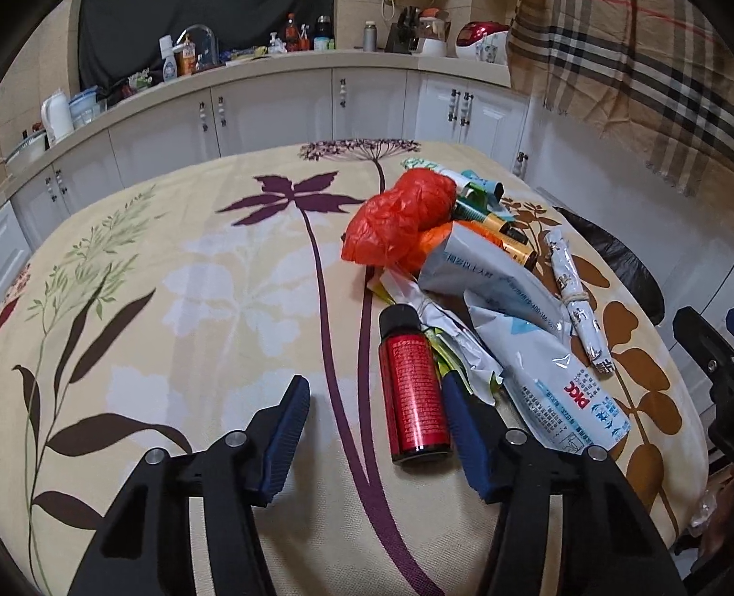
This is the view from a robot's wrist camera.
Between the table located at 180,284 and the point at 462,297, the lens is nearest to the point at 462,297.
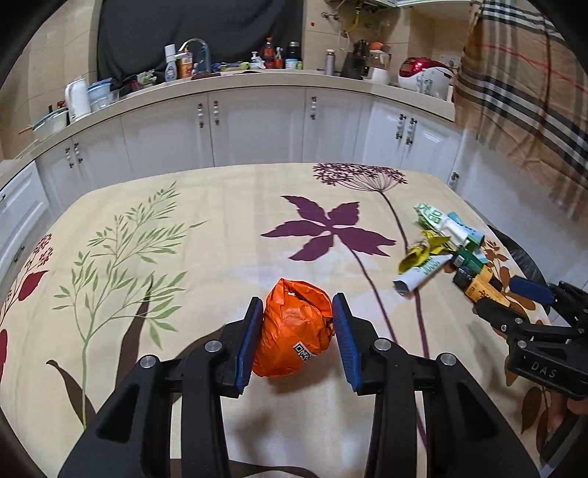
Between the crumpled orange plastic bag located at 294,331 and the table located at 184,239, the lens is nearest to the crumpled orange plastic bag.
